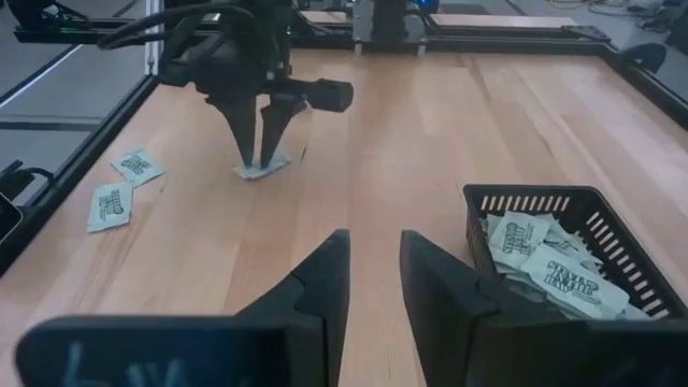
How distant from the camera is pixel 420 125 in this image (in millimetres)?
441

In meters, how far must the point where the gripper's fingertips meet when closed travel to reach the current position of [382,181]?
0.260

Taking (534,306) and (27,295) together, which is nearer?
(534,306)

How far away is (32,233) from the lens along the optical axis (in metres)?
0.310

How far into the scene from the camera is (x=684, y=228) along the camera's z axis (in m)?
0.325

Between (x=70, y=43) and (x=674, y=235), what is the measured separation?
889 millimetres

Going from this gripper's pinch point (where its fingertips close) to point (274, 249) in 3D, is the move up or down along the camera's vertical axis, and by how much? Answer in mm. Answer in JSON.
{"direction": "down", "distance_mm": 31}

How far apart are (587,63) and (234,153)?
1.913ft

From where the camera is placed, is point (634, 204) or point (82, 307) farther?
point (634, 204)

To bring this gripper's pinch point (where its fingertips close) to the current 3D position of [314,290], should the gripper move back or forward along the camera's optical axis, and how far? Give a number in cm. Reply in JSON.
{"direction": "back", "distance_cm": 4.4}

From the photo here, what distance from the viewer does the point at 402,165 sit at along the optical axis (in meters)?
0.384

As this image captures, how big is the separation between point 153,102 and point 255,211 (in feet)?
0.860

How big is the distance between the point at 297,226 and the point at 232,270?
6.9 centimetres

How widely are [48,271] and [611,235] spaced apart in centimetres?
44.9

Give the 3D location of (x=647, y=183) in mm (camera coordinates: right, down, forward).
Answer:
(326, -11, 369)

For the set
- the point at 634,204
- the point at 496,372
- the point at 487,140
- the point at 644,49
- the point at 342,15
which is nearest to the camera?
the point at 496,372

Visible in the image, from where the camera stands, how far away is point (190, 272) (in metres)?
0.284

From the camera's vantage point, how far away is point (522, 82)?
0.525 meters

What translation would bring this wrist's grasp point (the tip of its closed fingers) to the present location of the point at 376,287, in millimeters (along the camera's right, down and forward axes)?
(15, 57, 169)

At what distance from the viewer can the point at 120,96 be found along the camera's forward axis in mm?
484

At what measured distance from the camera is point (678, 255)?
11.95 inches

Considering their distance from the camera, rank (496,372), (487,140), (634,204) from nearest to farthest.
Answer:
(496,372), (634,204), (487,140)

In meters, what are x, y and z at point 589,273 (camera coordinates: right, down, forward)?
(0.168, 0.055, 0.236)

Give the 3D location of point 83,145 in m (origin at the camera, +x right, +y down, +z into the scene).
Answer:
(-0.301, -0.055, 0.395)

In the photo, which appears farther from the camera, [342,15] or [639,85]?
[342,15]

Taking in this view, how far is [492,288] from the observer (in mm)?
68

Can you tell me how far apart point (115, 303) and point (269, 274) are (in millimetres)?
117
